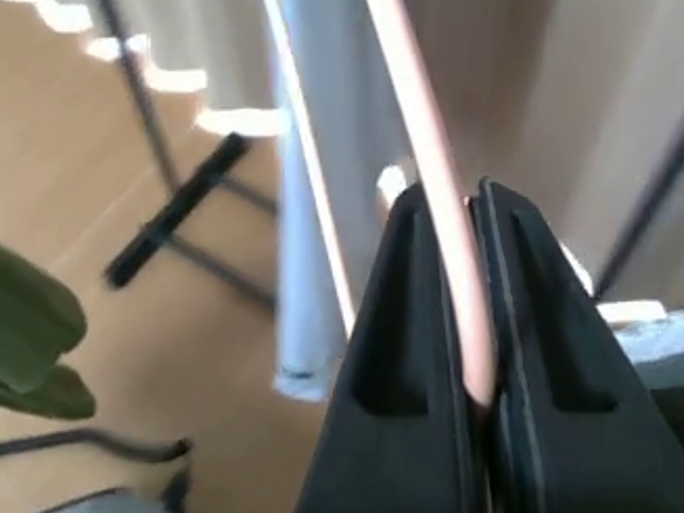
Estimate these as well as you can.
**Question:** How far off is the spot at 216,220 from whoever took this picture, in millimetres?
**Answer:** It's roughly 1298 mm from the lens.

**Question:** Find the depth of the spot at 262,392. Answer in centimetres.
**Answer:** Looks like 114.6 cm.

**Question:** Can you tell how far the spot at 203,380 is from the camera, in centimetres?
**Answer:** It's roughly 116.2 cm from the lens.

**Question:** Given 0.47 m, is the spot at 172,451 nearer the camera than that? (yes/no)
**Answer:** no

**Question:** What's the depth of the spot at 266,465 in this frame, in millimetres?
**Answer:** Somewhere near 1091 mm.

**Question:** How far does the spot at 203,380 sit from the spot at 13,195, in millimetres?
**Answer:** Just about 543 mm.

